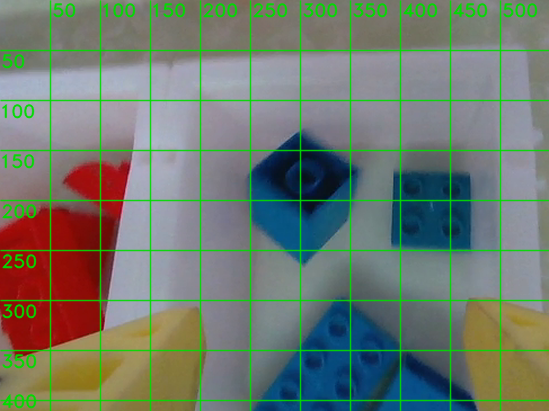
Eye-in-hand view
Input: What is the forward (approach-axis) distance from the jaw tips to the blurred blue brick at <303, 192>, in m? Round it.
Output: The blurred blue brick at <303, 192>: 0.08 m.
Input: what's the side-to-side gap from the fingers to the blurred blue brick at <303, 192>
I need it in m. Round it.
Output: 0.01 m to the left, approximately.
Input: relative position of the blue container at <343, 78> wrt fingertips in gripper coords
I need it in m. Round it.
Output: 0.00 m to the right, 0.03 m up and 0.07 m forward.
